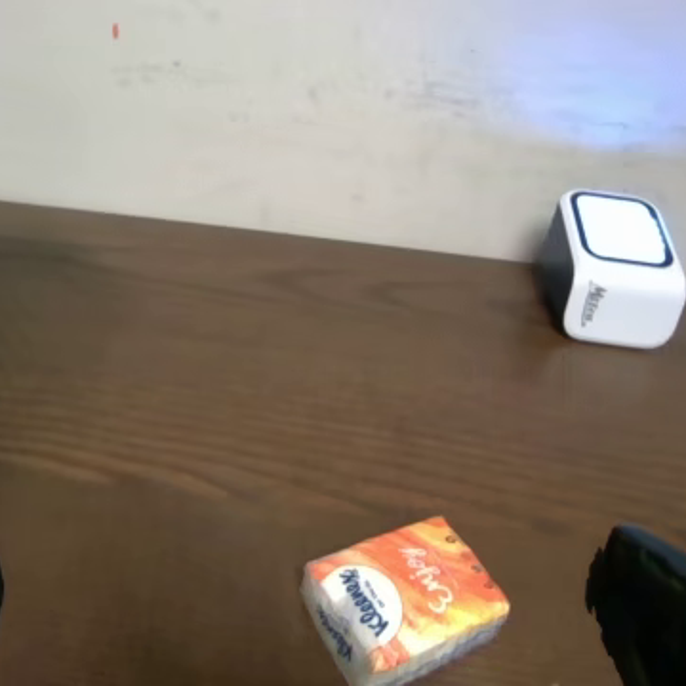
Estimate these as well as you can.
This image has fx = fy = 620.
if the hand moves 0.05 m straight ahead, does it still fall short of the orange box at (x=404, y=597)
=> Yes
How much should the claw move across and up or down to aim at the orange box? Answer in a sentence.
=> To line the gripper up with the orange box, it should move 0.045 m to the right and 0.123 m down.
